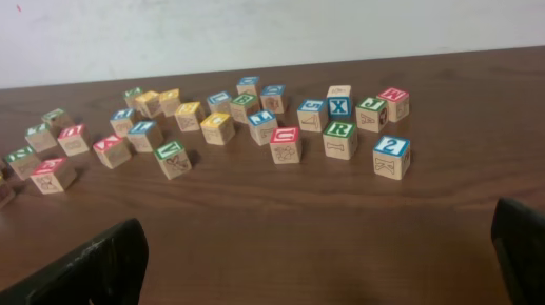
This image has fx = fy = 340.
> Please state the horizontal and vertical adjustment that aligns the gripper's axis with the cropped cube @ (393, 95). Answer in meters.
right: 0.105 and down: 0.085
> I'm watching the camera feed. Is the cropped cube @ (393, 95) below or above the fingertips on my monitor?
above
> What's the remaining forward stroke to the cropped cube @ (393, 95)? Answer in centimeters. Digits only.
32.9
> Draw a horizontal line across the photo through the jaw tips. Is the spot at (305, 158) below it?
no
